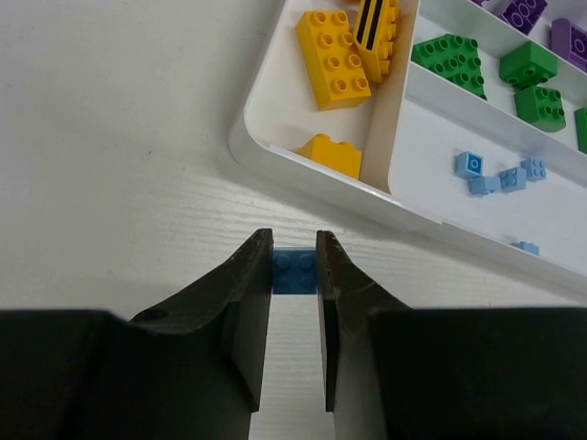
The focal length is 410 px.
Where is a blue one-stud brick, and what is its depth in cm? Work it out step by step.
Location: (295, 264)
Endpoints: (295, 248), (295, 293)
Span in pixels = 293 − 248 = 45 px
Real span ≈ 1.5 cm
Depth = focal length × real span / span in pixels = 410 × 1.5 / 45 = 13.7 cm
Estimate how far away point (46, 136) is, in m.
0.213
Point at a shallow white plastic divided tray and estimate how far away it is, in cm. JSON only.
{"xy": [585, 215], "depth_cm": 36.7}
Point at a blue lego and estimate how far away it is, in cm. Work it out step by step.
Location: (483, 185)
Endpoints: (469, 185), (500, 185)
Span in pixels = 500 − 469 = 31 px
Real span ≈ 2.3 cm
Depth = focal length × real span / span in pixels = 410 × 2.3 / 31 = 30.4 cm
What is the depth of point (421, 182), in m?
0.300
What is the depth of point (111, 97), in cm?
23.0
